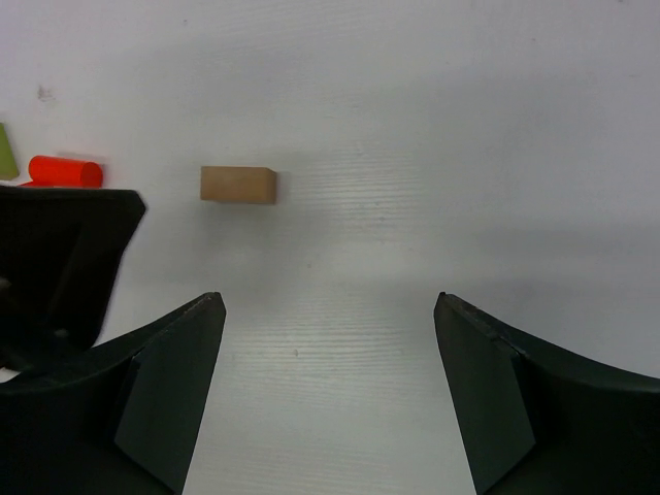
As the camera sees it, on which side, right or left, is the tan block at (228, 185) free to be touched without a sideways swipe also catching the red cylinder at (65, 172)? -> right
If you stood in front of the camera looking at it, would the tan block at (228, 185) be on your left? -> no
